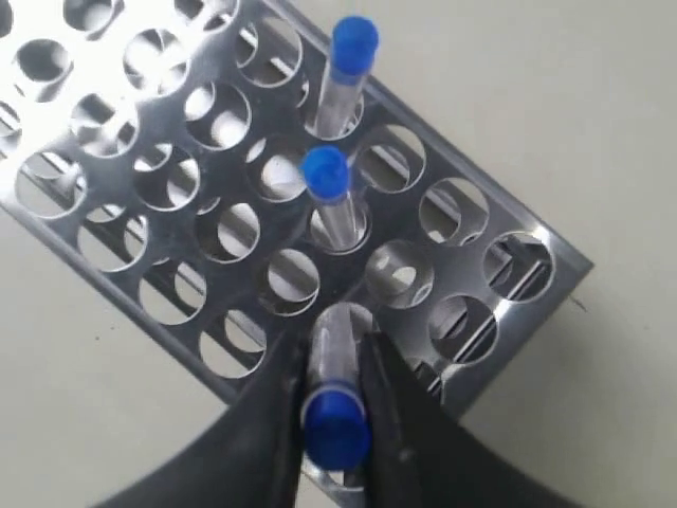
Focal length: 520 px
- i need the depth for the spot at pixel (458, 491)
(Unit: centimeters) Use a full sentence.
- In camera coordinates, the spot at pixel (458, 491) has a depth of 6.2cm.
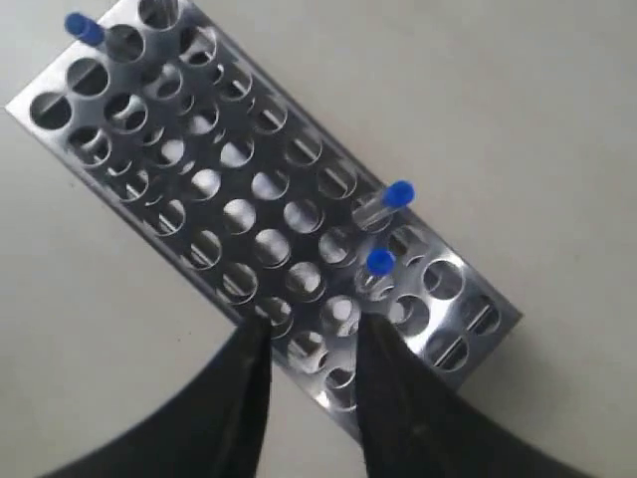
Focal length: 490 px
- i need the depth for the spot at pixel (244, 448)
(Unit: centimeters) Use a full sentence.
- In camera coordinates, the spot at pixel (244, 448) has a depth of 8.3cm.
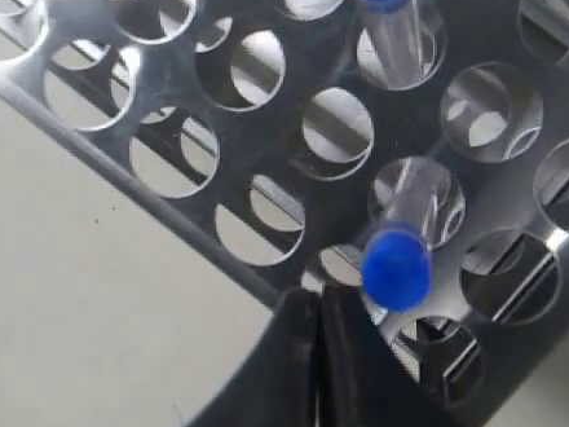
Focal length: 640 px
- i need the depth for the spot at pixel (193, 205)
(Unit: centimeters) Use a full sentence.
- In camera coordinates, the spot at pixel (193, 205) has a depth of 15.4cm.
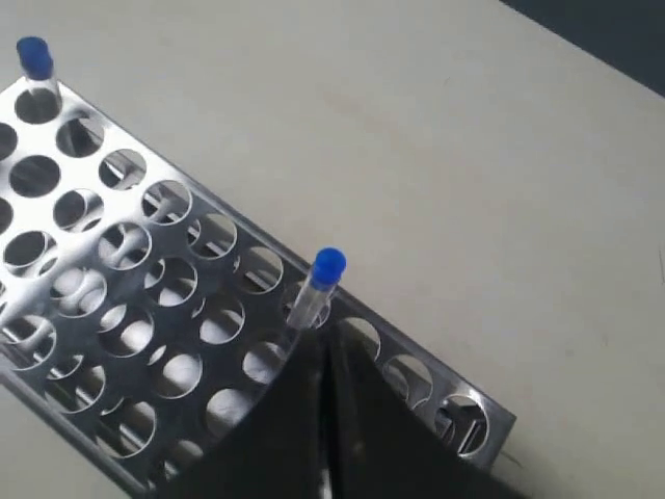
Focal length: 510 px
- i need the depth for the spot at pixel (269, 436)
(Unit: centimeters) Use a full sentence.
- In camera coordinates, the spot at pixel (269, 436) has a depth of 7.3cm.
